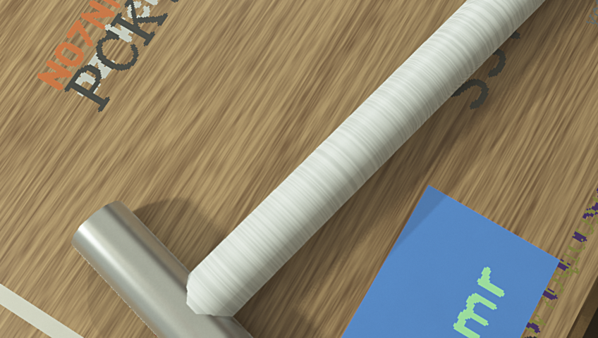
Give the depth of the spot at (x=480, y=17) relative to the camera. Report lengths in centimeters. Just the number.

28.5

what is distance of the spot at (x=163, y=4) to the camera
Report lengths in centimeters. Just the number.

31.5

What's the range from the camera to the spot at (x=568, y=224)? Report lengths in centimeters. Just the number.

29.1

How far away from the viewer does the spot at (x=448, y=92) sit? Report lengths in centimeters. Just the number.

28.5

